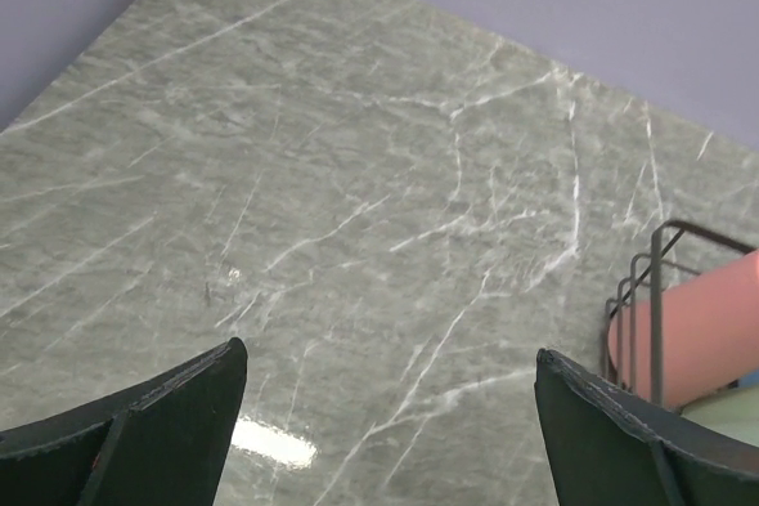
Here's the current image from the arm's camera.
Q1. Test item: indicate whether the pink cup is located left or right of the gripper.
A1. Right.

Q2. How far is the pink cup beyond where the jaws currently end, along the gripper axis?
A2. 109mm.

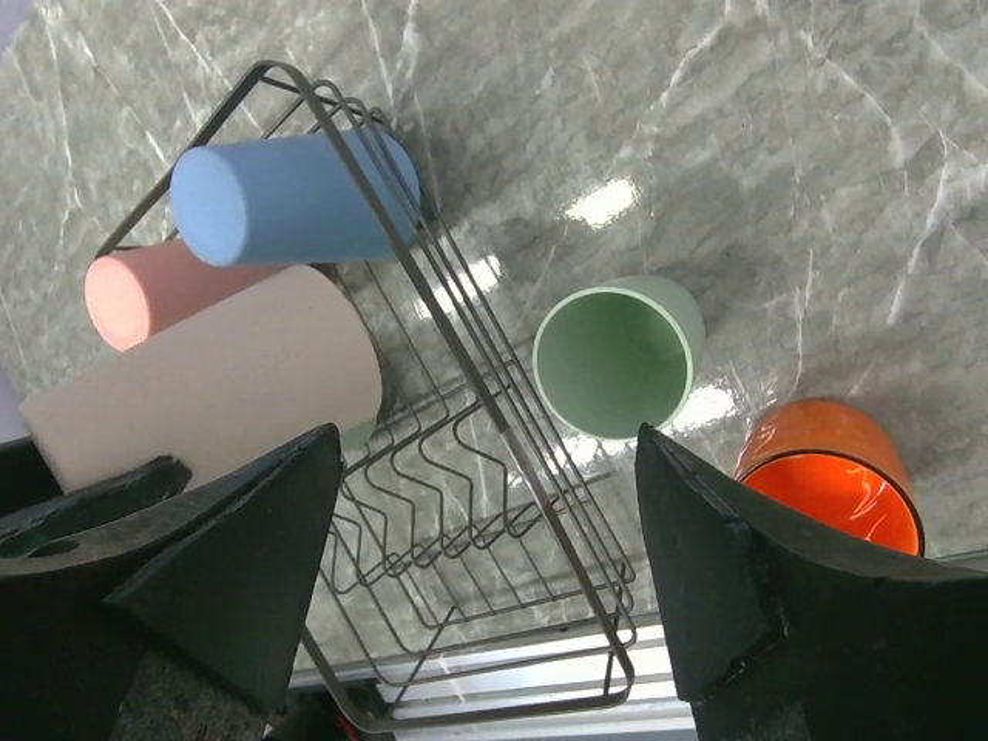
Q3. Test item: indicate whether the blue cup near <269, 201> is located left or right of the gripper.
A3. Left.

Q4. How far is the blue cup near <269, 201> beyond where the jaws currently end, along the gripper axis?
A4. 179mm.

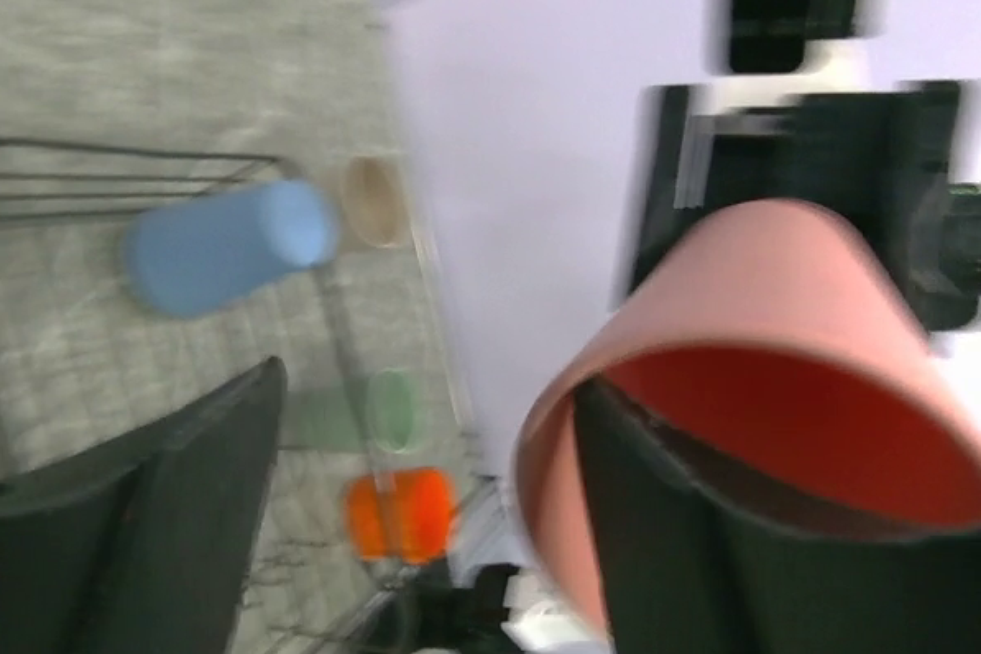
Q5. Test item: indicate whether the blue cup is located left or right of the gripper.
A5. Left.

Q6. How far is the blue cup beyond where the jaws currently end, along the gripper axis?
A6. 217mm.

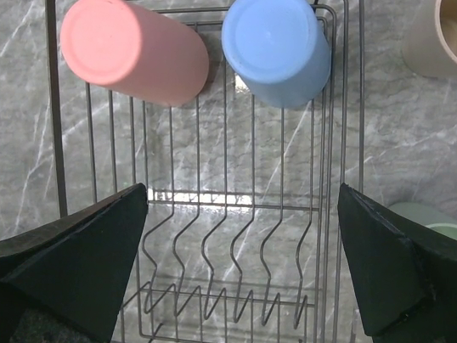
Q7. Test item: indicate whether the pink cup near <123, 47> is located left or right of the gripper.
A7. Left.

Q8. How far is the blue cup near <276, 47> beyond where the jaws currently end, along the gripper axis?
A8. 99mm.

